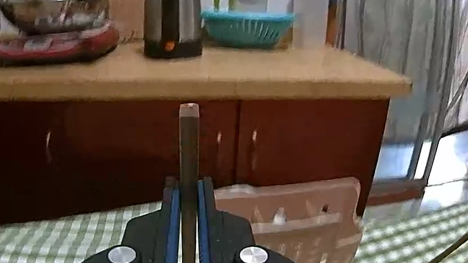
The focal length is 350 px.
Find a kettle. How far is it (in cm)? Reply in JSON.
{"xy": [172, 33], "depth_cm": 79.9}
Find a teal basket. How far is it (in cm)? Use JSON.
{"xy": [228, 28], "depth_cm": 95.5}
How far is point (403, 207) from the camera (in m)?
1.486
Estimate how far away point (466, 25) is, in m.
1.487
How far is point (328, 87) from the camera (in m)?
0.674
